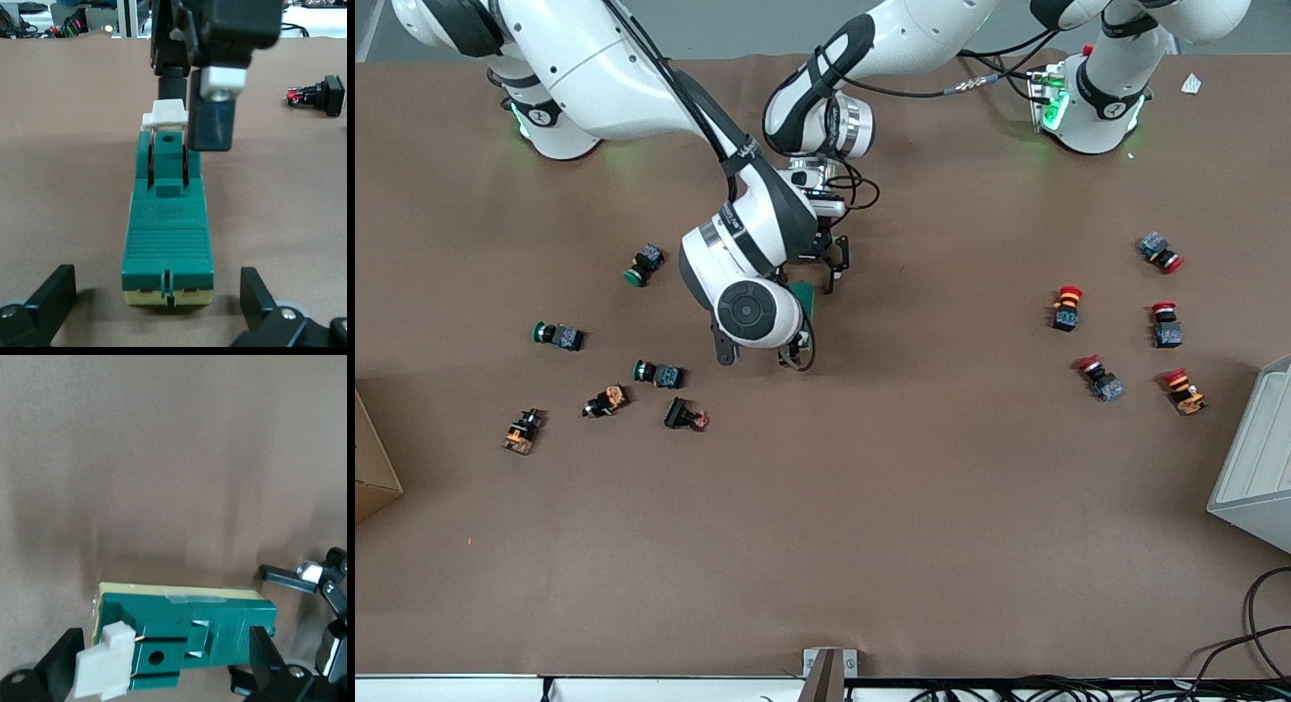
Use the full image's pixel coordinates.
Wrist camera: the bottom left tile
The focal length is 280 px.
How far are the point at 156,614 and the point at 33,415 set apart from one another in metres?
0.128

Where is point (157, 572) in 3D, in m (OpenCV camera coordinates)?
(-0.011, 0.031, 0.198)

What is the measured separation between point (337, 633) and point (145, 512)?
0.548 ft

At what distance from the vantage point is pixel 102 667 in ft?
0.445

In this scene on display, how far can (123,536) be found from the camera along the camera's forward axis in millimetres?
185

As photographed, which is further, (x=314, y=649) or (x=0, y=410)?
(x=314, y=649)

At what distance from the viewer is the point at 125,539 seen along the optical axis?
18.6 centimetres

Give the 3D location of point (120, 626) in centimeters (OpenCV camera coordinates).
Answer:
(-2.7, 5.0, 14.4)

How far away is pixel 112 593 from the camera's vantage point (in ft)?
0.536

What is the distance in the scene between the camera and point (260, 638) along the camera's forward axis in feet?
0.426

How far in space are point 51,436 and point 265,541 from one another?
16.7 cm

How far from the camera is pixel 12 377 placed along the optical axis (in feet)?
0.489

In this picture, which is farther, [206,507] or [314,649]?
[314,649]

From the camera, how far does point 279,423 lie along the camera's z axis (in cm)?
20.1

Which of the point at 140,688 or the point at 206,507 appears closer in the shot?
the point at 140,688

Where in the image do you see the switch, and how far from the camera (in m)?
(199, 633), 0.173 m

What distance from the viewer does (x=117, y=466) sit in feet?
0.571

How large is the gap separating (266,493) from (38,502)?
156 millimetres
